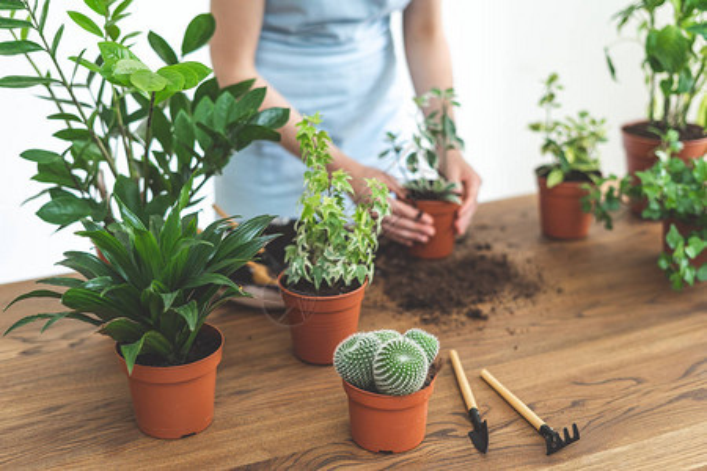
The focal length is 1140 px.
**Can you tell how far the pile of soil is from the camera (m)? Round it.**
1.7

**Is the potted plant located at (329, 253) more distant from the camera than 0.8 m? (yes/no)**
Yes

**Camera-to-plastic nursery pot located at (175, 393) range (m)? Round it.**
1.3

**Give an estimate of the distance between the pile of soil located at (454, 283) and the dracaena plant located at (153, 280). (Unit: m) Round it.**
0.6

